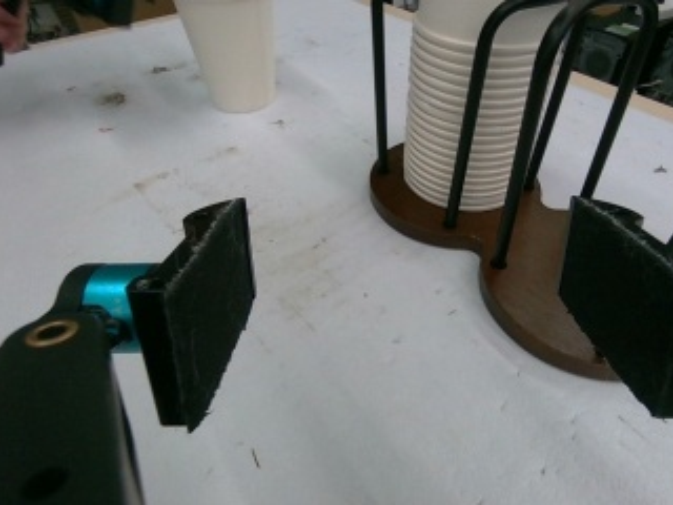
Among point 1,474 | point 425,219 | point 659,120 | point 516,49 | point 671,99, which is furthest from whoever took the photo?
point 671,99

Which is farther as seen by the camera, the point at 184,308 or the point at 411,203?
the point at 411,203

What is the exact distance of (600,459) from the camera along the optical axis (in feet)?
0.55

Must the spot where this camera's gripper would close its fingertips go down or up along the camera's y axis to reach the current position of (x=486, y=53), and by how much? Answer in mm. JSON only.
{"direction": "up", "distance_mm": 89}

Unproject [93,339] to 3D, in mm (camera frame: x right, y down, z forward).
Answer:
(-35, 12, 68)

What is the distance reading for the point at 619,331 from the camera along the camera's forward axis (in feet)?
0.29

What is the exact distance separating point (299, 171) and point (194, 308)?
24.6 centimetres

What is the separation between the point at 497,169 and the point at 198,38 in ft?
0.80

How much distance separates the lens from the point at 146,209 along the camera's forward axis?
29.6 centimetres

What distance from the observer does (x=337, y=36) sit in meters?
0.51

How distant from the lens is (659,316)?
0.250 ft

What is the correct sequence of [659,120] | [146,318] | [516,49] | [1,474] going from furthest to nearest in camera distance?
[659,120] → [516,49] → [146,318] → [1,474]

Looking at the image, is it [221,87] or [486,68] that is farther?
[221,87]

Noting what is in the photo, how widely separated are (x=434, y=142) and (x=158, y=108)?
261mm

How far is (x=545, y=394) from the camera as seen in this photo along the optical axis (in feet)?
0.62

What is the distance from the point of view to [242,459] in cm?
17.9

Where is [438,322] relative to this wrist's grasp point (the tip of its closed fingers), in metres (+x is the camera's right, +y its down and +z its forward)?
(0.033, 0.028, 0.109)

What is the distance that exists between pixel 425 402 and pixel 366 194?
0.15 meters

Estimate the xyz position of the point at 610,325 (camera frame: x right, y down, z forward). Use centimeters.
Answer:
(5.8, 1.5, 9.2)

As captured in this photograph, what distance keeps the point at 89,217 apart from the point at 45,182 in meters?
0.06

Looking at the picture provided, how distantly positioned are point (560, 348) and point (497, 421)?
0.04m

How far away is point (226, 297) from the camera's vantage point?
0.10 meters

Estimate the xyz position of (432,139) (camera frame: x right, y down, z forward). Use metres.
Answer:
(0.052, -0.060, 0.242)

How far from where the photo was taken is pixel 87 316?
0.07 metres

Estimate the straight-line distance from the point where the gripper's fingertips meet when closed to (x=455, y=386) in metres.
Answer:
0.10

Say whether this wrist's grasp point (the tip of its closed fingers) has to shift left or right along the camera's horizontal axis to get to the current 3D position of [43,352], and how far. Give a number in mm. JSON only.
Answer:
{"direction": "left", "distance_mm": 57}

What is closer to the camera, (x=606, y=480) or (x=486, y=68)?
(x=606, y=480)
